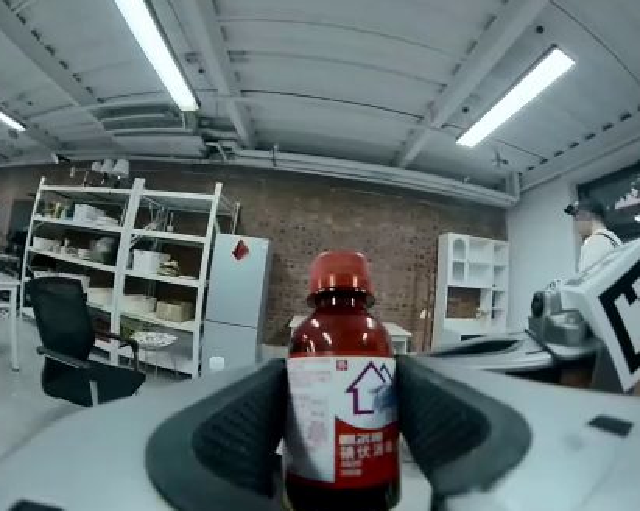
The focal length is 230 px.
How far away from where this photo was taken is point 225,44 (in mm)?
1420

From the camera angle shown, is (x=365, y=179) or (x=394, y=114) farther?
(x=365, y=179)

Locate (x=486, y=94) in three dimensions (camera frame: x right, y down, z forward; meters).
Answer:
(1.465, -1.426, 1.534)

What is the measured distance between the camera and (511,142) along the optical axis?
2.054 m

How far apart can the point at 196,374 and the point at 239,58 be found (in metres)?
2.882

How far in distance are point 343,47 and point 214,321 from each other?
2.597m

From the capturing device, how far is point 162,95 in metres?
2.000

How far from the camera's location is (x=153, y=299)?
2282 mm

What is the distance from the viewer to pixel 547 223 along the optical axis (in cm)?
225.7

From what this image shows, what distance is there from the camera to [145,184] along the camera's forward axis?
9.330ft

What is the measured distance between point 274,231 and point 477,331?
8.808ft

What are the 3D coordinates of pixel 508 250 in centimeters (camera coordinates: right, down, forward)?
(260.7, -5.0, 271.3)

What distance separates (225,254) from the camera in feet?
7.119

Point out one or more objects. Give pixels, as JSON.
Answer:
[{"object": "small bottle", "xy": [341, 394]}]

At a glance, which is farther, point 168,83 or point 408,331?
point 408,331

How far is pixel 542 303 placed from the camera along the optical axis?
14.1 cm

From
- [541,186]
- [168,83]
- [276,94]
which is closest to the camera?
[168,83]

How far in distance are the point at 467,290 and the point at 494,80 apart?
8.342 feet
